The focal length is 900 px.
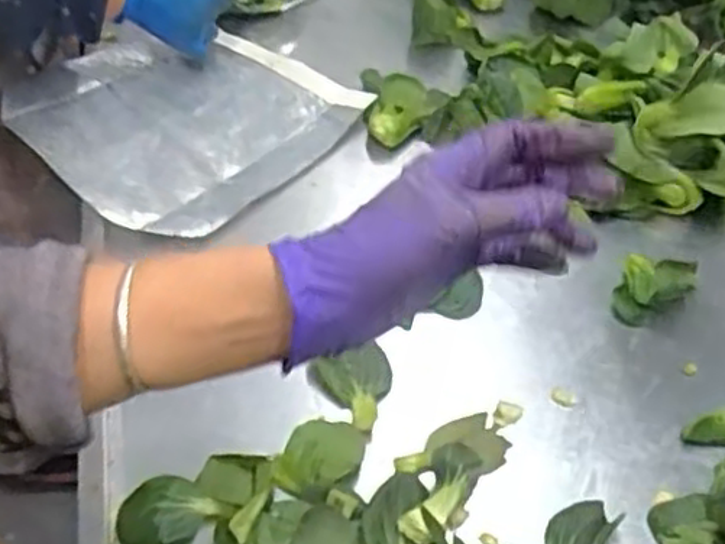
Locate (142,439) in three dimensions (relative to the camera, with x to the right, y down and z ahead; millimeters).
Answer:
(-159, 121, 650)

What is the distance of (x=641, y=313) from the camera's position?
0.775 metres

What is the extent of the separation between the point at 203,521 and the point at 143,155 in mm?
389

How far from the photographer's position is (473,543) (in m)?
0.625

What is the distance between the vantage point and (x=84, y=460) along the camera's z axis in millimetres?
631

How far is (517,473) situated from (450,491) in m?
0.068

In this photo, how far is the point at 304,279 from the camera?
40.2 centimetres

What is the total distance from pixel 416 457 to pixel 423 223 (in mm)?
299

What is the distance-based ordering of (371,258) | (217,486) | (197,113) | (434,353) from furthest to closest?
(197,113) → (434,353) → (217,486) → (371,258)

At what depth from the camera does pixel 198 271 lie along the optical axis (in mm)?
414

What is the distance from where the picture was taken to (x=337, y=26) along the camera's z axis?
1.080 m

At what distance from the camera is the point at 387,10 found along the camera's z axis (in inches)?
44.81

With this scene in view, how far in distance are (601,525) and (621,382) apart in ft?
0.458

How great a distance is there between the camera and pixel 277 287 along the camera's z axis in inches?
15.81

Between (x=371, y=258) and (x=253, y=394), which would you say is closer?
(x=371, y=258)

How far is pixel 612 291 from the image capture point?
789mm

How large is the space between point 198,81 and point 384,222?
1.993 ft

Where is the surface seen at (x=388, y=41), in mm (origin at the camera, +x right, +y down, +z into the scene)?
(32, -281, 1096)

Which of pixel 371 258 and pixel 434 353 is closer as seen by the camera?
pixel 371 258

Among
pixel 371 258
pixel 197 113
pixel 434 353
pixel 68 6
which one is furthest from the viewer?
pixel 197 113

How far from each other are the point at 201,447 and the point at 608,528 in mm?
293

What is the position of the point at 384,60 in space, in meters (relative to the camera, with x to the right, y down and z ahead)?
(0.026, -0.253, 1.076)

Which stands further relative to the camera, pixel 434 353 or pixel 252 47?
pixel 252 47
